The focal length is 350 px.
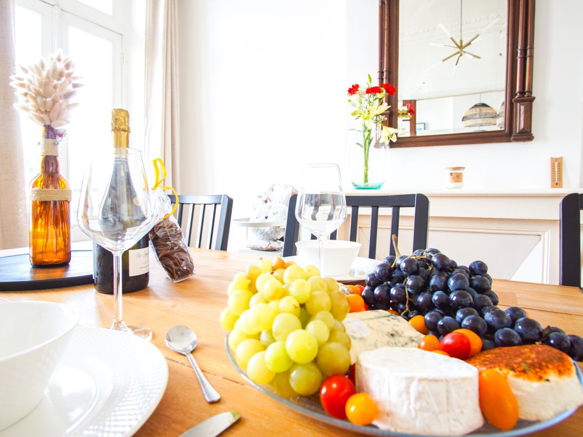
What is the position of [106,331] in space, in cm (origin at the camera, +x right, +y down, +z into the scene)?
(-23, 14, 42)

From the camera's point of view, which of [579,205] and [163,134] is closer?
[579,205]

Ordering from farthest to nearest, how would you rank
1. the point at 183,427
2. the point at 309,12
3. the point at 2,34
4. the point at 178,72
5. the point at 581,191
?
the point at 178,72 → the point at 309,12 → the point at 2,34 → the point at 581,191 → the point at 183,427

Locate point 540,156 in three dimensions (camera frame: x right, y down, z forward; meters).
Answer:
(1.52, -0.38, 2.16)

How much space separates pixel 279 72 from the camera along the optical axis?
10.1 feet

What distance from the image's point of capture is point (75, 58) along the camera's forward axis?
291 cm

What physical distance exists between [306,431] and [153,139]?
3370mm

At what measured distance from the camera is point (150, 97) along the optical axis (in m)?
3.27

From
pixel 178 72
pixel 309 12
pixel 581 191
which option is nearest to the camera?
pixel 581 191

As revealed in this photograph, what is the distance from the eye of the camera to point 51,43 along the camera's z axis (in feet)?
8.79

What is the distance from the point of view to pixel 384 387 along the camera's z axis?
258 mm

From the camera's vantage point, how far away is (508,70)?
2.16 m

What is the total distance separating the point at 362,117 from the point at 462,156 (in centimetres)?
73

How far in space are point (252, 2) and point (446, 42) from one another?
1811mm

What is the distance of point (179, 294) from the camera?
72 centimetres

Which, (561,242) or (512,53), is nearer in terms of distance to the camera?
(561,242)

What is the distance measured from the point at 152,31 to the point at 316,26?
157 centimetres

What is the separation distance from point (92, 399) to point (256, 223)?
2079 millimetres

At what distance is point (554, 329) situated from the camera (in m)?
0.37

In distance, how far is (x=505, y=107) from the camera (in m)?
2.18

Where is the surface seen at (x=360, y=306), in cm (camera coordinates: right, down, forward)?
(9, 12, 48)

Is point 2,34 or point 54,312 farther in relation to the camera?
point 2,34

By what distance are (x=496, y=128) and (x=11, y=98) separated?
10.1 feet
